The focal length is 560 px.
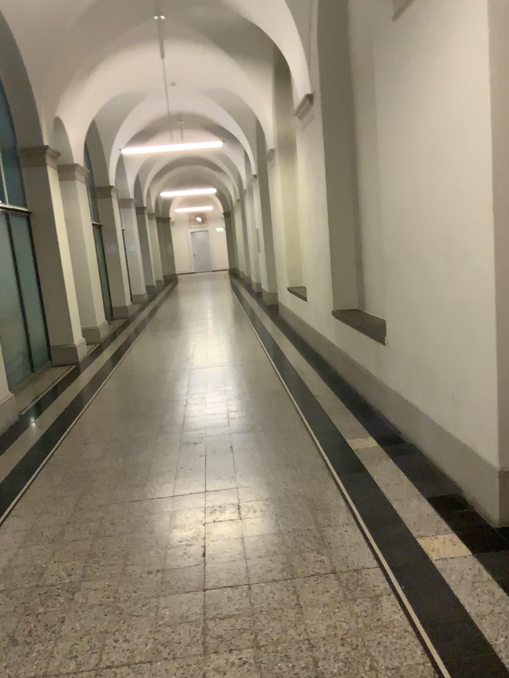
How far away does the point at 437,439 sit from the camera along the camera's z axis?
357cm

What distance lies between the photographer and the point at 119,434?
4.70 m

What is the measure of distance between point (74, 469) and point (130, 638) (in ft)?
6.58

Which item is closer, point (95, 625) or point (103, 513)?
point (95, 625)

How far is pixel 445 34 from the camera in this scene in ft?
9.27

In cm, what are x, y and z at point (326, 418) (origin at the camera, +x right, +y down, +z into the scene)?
(61, 73, 469)

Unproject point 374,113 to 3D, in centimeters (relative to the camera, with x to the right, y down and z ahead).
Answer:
(89, -160, 413)

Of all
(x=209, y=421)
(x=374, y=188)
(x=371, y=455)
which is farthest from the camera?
(x=209, y=421)

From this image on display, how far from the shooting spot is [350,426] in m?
4.43

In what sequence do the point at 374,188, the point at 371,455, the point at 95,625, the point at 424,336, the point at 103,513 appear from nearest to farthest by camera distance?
1. the point at 95,625
2. the point at 103,513
3. the point at 424,336
4. the point at 371,455
5. the point at 374,188

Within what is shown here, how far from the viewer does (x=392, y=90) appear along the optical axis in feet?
12.0

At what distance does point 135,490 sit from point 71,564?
0.83 meters

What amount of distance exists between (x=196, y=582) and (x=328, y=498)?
1013mm

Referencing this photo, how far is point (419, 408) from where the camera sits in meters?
3.81

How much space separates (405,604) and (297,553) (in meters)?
0.60

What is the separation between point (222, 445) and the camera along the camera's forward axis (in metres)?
4.27

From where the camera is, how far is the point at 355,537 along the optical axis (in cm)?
281

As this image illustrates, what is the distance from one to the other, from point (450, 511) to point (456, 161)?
1819 mm

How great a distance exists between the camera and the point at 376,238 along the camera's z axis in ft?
14.3

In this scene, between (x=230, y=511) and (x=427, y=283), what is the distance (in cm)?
179

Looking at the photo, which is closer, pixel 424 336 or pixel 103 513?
pixel 103 513

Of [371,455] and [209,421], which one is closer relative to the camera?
[371,455]

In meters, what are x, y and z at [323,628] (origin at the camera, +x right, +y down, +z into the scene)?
(0.27, 1.16, 2.20)
